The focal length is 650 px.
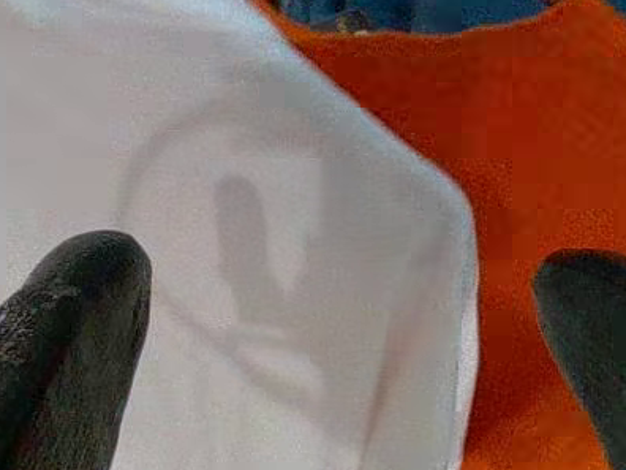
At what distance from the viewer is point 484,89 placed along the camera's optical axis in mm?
203

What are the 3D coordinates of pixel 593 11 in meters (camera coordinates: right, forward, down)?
(0.084, 0.190, -0.066)

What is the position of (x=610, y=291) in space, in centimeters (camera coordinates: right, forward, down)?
(3.9, 8.4, 0.8)

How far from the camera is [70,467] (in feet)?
0.23

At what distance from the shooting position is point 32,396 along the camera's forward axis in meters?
0.06

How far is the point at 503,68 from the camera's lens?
199mm

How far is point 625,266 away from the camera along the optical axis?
0.09 metres

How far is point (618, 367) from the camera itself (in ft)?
0.28

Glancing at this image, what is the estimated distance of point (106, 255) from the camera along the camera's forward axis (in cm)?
9.0

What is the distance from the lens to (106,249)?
92 millimetres

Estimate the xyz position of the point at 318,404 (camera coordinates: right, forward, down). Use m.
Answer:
(0.002, 0.243, 0.064)

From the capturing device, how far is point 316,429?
0.25 m
